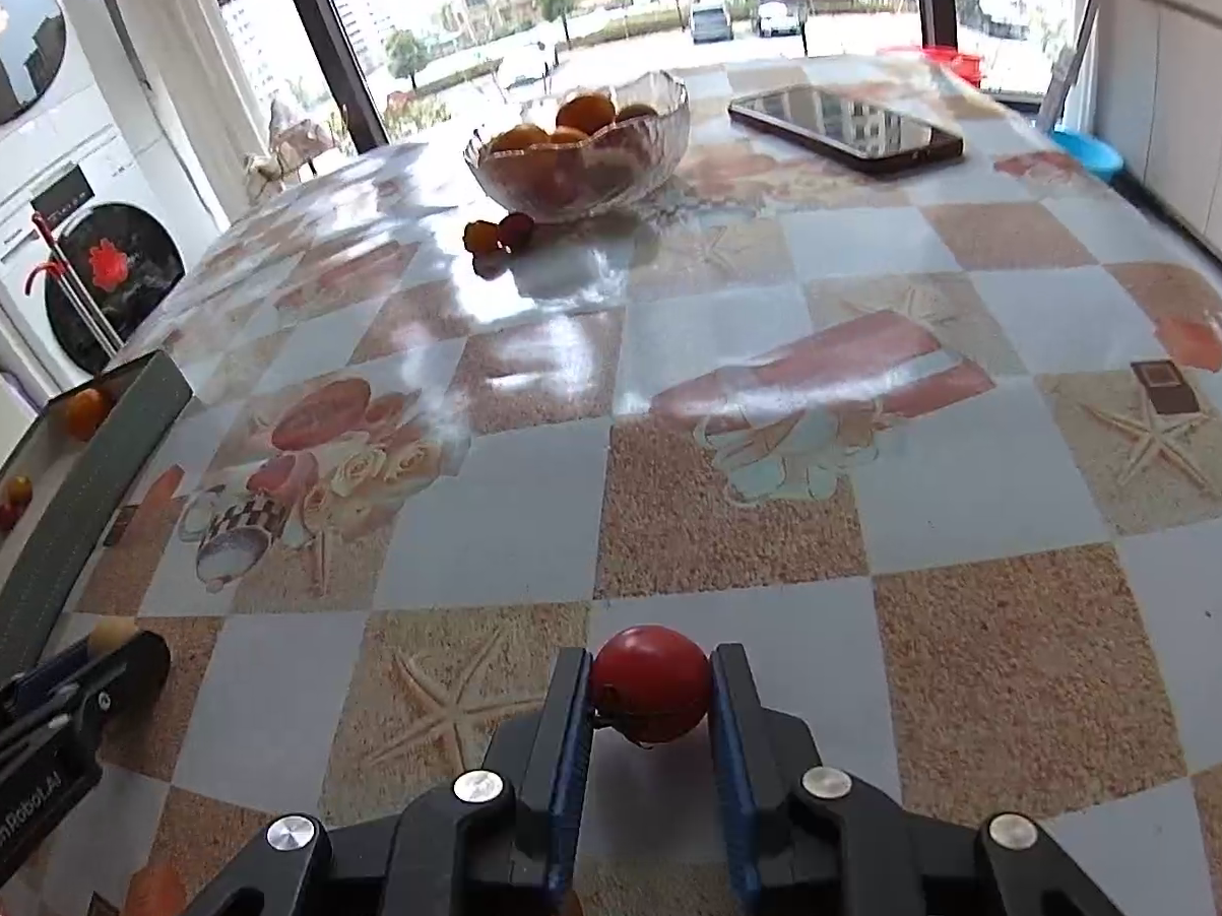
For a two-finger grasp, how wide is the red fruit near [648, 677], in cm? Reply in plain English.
Close to 2.2 cm.
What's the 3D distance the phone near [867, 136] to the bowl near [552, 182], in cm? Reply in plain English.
Around 17.5 cm, point to point.
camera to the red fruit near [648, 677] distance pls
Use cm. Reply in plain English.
Maybe 10.7 cm.
